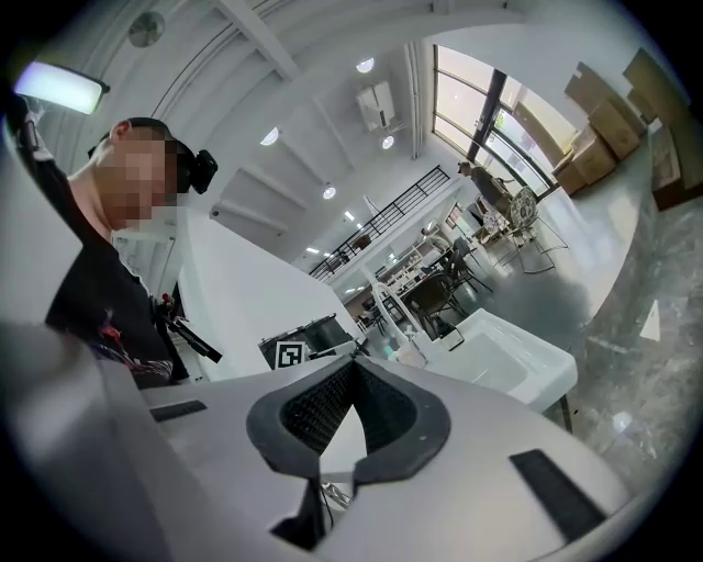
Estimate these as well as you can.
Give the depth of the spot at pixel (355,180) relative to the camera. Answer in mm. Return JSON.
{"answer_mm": 6922}
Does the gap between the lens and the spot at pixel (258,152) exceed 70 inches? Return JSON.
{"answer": true}
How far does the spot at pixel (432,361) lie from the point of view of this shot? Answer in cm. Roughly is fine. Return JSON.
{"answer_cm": 53}
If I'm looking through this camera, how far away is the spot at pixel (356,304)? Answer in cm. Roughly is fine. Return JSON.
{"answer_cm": 814}
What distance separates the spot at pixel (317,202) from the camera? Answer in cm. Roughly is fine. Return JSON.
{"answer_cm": 721}
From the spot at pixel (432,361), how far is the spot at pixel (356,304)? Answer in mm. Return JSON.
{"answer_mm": 7706}
